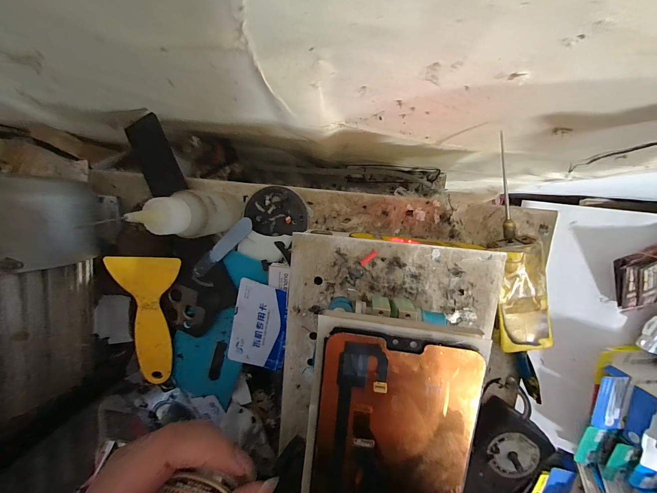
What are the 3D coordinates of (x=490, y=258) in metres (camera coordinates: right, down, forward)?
(0.099, 0.007, 0.172)

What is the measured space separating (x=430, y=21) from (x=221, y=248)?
217mm

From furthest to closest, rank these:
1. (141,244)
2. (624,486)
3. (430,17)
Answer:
(624,486) > (141,244) > (430,17)

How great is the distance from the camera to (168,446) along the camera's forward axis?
0.485 ft

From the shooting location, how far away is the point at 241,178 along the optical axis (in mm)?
387

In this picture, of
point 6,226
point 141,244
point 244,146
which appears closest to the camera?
point 6,226

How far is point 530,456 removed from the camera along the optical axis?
0.236m

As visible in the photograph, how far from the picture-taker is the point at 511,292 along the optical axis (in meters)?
0.222

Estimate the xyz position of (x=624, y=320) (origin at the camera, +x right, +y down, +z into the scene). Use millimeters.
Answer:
(647, 161, 615)

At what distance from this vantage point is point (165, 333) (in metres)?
0.265

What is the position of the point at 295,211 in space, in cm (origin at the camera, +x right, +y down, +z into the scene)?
(-2.9, -3.2, 25.2)

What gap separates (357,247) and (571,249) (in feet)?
2.372

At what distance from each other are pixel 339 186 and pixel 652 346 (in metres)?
0.728

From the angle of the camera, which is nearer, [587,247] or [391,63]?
[391,63]

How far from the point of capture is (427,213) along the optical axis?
0.802 feet

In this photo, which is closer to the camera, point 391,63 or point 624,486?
point 391,63

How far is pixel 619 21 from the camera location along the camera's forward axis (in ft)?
0.333

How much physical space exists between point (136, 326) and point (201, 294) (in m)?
0.067

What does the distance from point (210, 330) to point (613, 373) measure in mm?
802

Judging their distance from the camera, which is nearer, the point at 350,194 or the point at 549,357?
the point at 350,194

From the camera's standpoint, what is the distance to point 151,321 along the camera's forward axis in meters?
0.257

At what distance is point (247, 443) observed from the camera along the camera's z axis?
0.285 metres

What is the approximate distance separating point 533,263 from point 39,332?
0.360 metres
